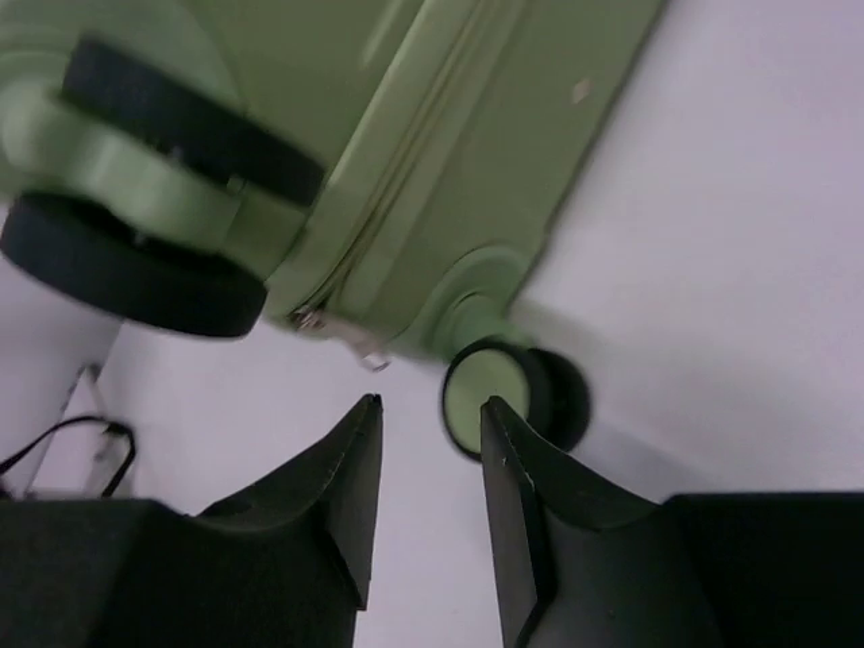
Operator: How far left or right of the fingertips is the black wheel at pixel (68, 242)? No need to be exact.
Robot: left: 69 millimeters
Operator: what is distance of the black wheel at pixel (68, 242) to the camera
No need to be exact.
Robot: ~101 millimeters
